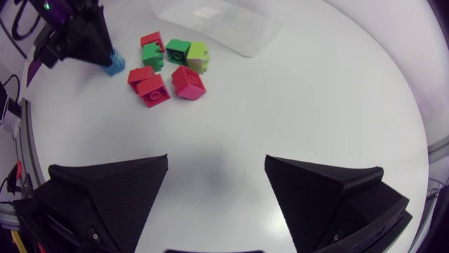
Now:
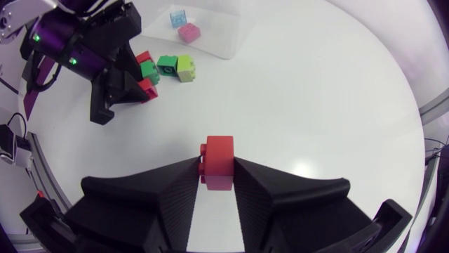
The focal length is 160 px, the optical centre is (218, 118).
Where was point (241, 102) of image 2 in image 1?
[256, 108]
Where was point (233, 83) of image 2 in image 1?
[250, 84]
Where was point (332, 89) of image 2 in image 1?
[355, 113]
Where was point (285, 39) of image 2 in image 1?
[312, 50]
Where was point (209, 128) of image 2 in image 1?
[212, 131]
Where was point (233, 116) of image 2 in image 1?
[244, 123]
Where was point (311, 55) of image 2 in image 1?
[338, 73]
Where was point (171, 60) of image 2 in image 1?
[182, 45]
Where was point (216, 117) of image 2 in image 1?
[223, 120]
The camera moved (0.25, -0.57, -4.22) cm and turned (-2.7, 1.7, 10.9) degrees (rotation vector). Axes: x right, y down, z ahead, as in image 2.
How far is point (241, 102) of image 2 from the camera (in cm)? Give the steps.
In image 1: (256, 108)
Lens distortion: small
Corrected for the turn = (256, 108) rotated by (2.7, -1.7, -10.9) degrees = (248, 94)
Parallax in y = 94 − 102 = -8 px, too small to triangulate
Depth by eye ≈ 23.4 cm
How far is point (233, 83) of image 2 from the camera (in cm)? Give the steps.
In image 1: (250, 84)
Lens distortion: small
Corrected for the turn = (250, 84) rotated by (2.7, -1.7, -10.9) degrees = (238, 71)
Parallax in y = 71 − 83 = -12 px
Pixels from centre = 71 − 118 = -47 px
Depth = (focal length × move down − pixels from centre × move ahead) / parallax = (160 × (-0.57) − (-47) × (-4.22)) / (-12) = (-91.2 − 198.34) / (-12) = -289.54 / (-12) = 24.1 cm
